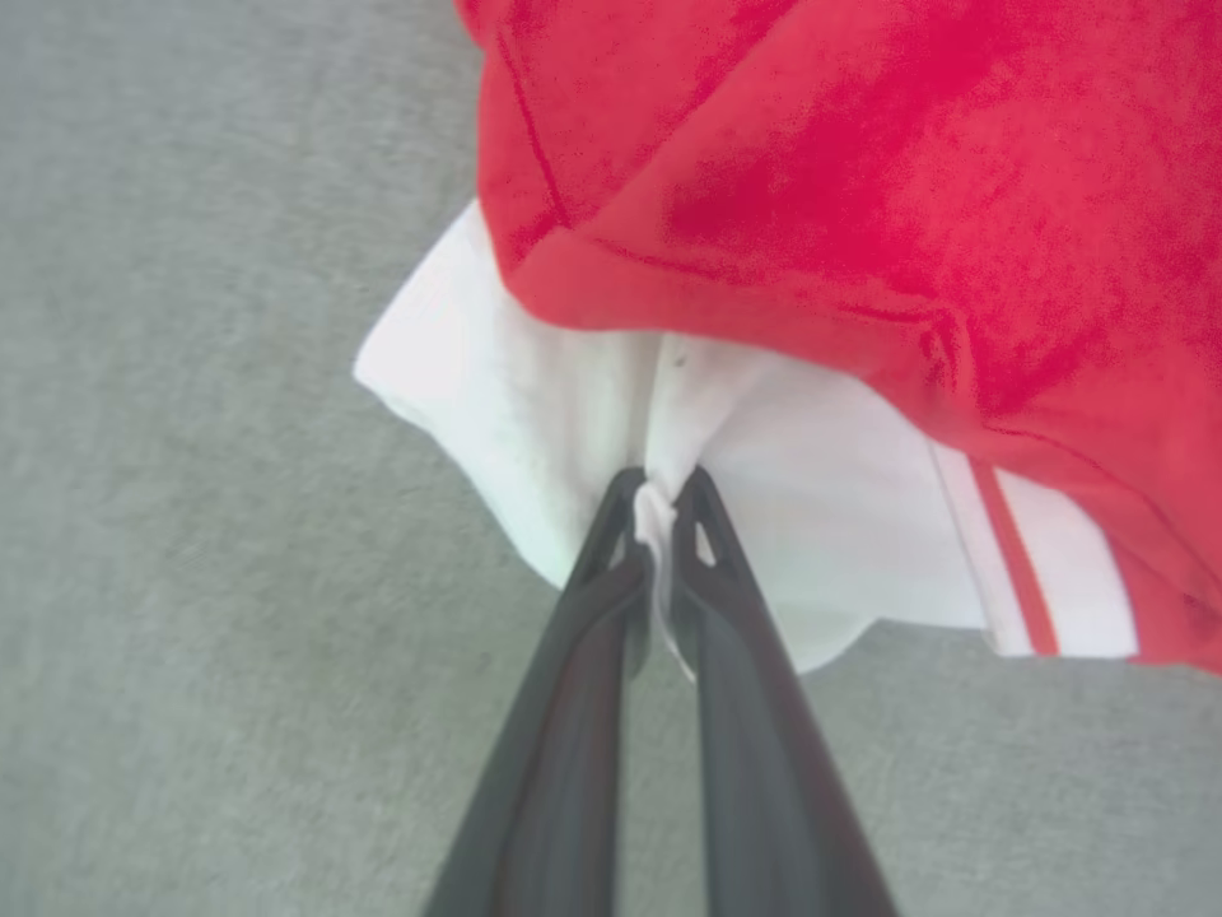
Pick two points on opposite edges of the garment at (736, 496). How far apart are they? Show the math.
Actual span ≈ 13.9 cm
Opposite edges: (373, 329), (1025, 629)
Span in the image = √((1025 - 373)² + (629 - 329)²) = 718 px
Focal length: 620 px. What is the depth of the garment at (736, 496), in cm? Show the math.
Distance from the camera = focal length × actual span / span in the image = 620 × 13.9 / 718 = 12.0 cm
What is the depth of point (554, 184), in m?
0.116
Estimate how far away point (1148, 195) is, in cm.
11.9
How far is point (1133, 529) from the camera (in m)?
0.118
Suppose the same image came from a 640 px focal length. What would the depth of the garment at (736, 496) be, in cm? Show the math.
Distance from the camera = focal length × actual span / span in the image = 640 × 13.9 / 718 = 12.4 cm
